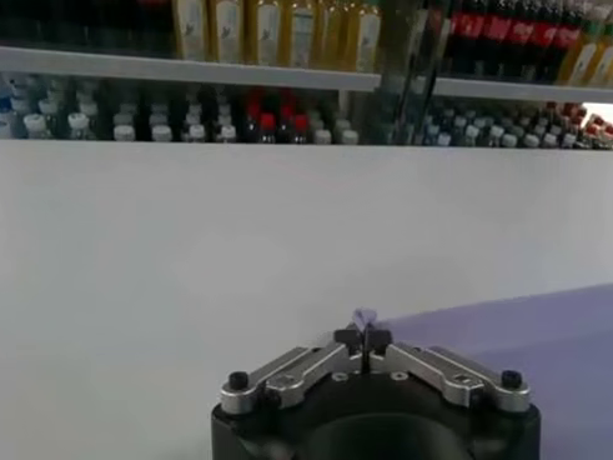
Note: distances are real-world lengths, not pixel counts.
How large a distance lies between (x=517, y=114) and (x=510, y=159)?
973mm

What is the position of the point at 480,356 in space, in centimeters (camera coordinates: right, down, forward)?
(10.6, 7.7, 24.3)

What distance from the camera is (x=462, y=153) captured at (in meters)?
0.454

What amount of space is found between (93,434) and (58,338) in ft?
0.194

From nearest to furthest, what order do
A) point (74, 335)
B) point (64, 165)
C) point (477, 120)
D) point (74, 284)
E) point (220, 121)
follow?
point (74, 335) < point (74, 284) < point (64, 165) < point (220, 121) < point (477, 120)

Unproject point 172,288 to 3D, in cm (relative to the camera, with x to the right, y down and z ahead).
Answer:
(-7.8, 3.4, 24.7)

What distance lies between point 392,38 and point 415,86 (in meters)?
0.115

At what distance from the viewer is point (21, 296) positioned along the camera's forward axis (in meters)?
0.232

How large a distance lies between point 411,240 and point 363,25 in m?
0.713

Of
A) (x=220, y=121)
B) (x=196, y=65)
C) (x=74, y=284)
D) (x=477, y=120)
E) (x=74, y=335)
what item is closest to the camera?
(x=74, y=335)

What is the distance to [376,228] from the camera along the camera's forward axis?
31.9cm

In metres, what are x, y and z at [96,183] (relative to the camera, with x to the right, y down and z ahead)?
(-0.159, -0.035, 0.325)

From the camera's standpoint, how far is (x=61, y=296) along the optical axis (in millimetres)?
234

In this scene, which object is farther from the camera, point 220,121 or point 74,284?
point 220,121

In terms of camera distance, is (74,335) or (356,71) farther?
(356,71)

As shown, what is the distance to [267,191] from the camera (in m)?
0.343

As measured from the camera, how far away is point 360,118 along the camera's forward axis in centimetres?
110.9

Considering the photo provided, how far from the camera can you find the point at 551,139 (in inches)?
44.85

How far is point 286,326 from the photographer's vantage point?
0.761 feet

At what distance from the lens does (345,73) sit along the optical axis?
0.902m

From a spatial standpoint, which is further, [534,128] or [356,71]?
[534,128]

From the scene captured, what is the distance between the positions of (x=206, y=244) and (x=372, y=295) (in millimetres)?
115

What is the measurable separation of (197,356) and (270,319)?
0.044 metres
